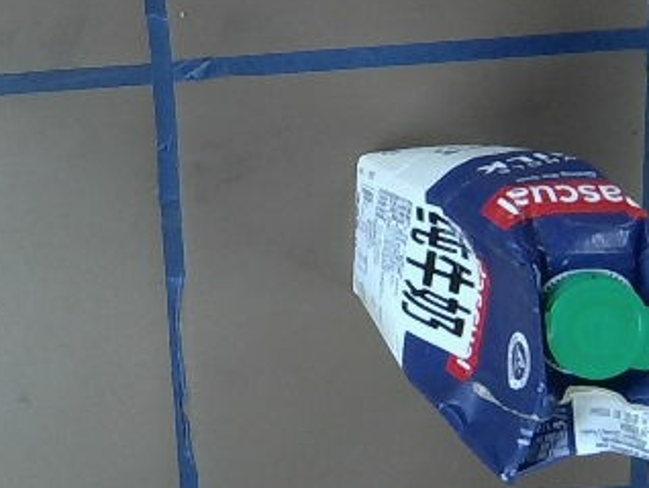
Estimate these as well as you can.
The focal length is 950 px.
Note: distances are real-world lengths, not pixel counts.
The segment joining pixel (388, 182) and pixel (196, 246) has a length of 0.109 m.
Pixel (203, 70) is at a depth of 0.448 m.
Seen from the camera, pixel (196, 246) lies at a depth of 0.469 m.
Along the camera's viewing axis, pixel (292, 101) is 0.458 m out.
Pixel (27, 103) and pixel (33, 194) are 0.045 m apart.
